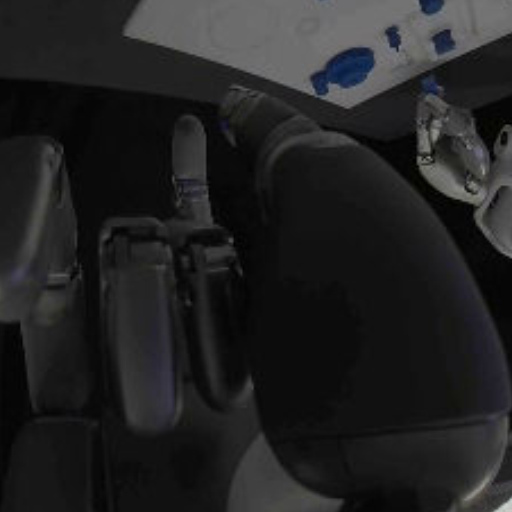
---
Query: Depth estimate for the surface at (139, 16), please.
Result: Depth: 0.186 meters.
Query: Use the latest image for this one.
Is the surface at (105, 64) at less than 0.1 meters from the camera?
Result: Nope
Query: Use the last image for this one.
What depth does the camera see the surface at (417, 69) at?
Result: It's 0.368 meters away.
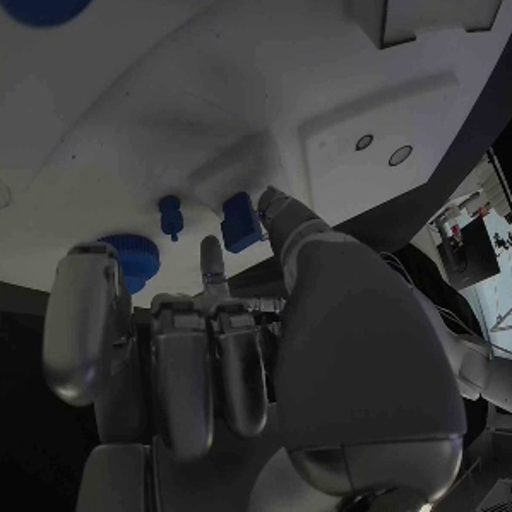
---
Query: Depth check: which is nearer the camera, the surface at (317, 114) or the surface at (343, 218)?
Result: That would be the surface at (317, 114).
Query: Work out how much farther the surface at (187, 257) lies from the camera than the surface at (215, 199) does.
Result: Around 0.069 meters deeper.
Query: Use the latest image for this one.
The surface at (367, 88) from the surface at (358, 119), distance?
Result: I get 0.016 meters.
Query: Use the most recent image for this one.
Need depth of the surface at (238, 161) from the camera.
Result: Roughly 0.122 meters from the viewpoint.
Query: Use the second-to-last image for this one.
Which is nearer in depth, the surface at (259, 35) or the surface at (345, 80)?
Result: The surface at (259, 35) is in front.
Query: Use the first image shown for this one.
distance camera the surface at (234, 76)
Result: That's 0.319 meters.
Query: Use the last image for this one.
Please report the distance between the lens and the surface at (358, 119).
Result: About 0.118 meters from the camera.
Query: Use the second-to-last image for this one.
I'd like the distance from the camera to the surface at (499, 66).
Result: Estimated at 0.395 meters.
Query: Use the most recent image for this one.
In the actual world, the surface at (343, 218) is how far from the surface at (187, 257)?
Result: Looks like 0.172 meters.
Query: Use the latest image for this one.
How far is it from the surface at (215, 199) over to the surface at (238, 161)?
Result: Estimated: 0.028 meters.
